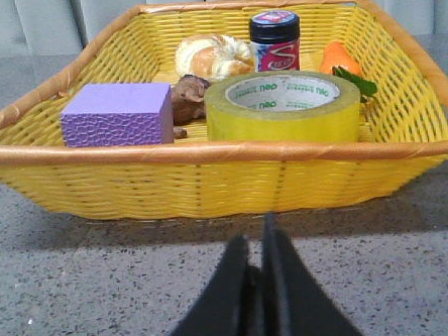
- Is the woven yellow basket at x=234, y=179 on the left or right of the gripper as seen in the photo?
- The woven yellow basket at x=234, y=179? left.
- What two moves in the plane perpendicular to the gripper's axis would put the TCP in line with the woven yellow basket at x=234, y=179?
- It's 1.3 cm to the left and 4.8 cm down in the gripper's frame.
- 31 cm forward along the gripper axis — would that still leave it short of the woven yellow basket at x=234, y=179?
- Nope.
